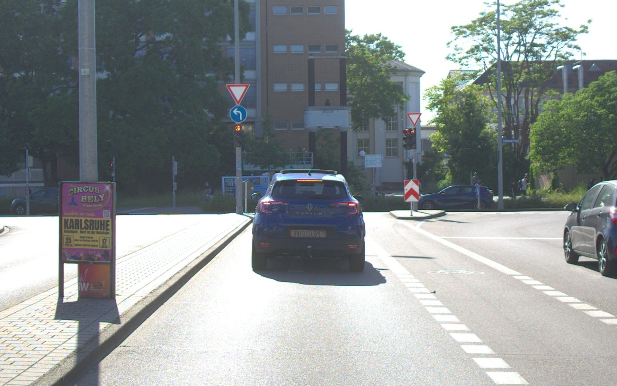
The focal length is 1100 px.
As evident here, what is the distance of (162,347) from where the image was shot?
32.1ft

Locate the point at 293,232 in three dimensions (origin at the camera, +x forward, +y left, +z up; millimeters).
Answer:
(16670, 198, -654)

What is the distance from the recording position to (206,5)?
77.9m

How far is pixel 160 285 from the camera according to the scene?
540 inches

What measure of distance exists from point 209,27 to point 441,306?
66.6 meters

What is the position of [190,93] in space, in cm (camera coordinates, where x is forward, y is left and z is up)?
(7912, 835, 683)

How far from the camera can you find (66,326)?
10078mm

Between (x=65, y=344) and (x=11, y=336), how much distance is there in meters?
0.63

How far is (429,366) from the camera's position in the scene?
29.5 ft

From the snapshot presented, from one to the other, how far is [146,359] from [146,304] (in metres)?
2.58

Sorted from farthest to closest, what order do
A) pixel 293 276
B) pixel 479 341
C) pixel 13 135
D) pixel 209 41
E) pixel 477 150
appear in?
pixel 209 41 → pixel 13 135 → pixel 477 150 → pixel 293 276 → pixel 479 341

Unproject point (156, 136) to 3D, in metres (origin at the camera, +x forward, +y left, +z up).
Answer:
(75.91, 10.30, 3.58)

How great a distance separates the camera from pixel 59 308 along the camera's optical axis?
11.3m

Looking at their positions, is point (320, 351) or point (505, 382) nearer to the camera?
point (505, 382)

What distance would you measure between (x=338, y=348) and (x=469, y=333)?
1746mm

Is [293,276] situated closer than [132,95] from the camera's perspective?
Yes

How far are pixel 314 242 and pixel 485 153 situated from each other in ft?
157

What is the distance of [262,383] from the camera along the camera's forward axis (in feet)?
26.7

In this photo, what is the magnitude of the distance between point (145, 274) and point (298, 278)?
2.42 m

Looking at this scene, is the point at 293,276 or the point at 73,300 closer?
the point at 73,300

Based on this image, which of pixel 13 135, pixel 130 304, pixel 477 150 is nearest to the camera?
pixel 130 304

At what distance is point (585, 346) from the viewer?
33.7 feet

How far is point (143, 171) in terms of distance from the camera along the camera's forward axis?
76.9m
